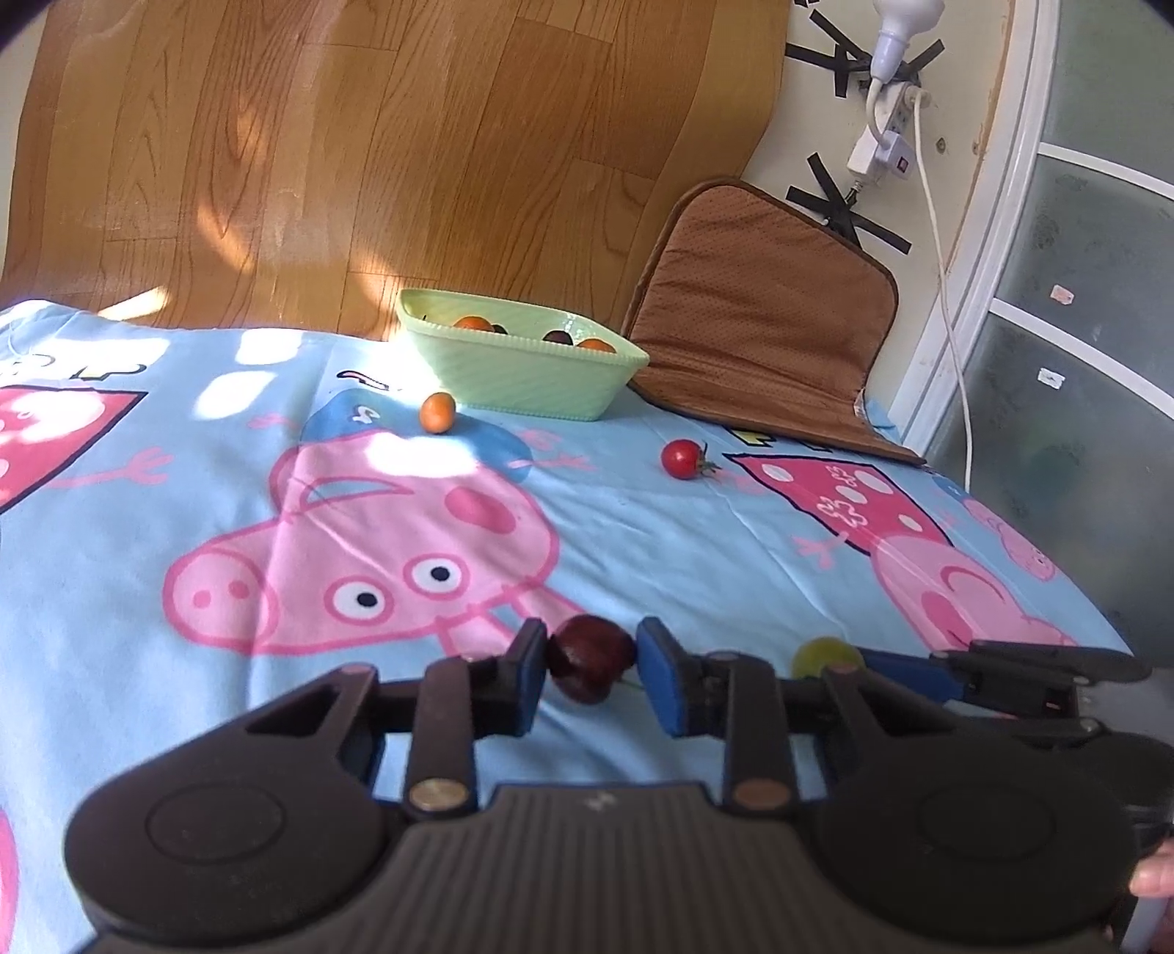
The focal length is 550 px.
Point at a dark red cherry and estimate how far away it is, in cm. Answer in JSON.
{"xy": [588, 657], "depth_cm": 14.3}
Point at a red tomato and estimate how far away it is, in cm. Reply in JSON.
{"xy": [682, 459], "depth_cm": 32.7}
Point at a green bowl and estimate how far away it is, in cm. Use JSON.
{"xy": [513, 368], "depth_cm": 33.3}
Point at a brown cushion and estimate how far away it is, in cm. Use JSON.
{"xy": [763, 346], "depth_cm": 60.3}
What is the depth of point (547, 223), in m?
0.467
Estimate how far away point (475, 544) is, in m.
0.220
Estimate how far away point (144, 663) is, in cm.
11.7
